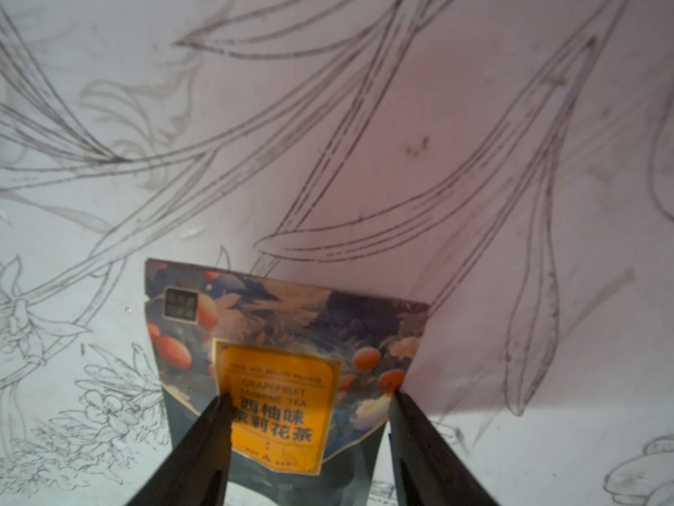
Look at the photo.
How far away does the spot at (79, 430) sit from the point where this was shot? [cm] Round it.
Maybe 11 cm.
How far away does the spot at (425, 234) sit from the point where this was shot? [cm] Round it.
Maybe 7 cm.
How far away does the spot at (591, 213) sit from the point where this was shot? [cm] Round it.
Maybe 7 cm.
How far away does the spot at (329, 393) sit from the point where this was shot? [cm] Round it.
Maybe 9 cm.
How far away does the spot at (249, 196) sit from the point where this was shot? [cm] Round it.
Maybe 7 cm.
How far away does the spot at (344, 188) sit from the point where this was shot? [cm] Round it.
Maybe 7 cm.
